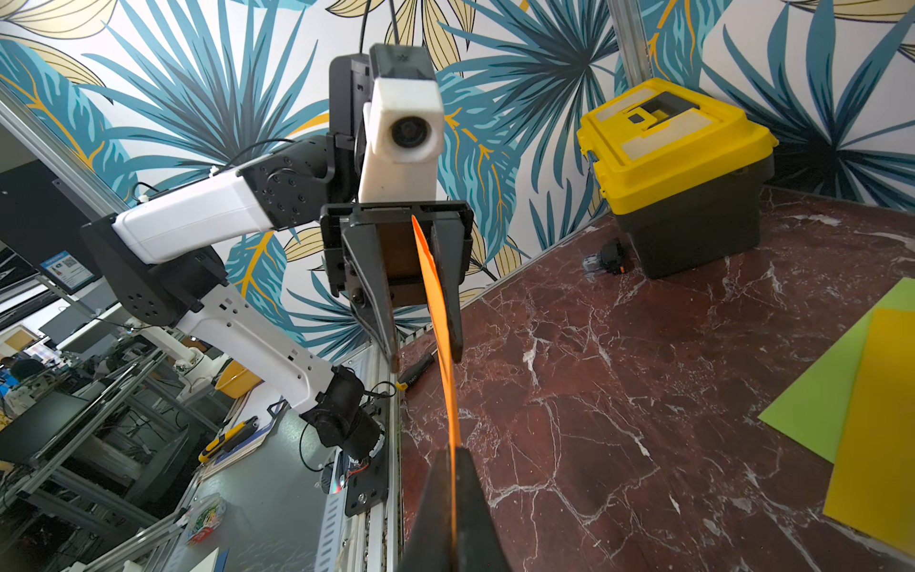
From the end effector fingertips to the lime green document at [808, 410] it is thirty-nine centimetres.
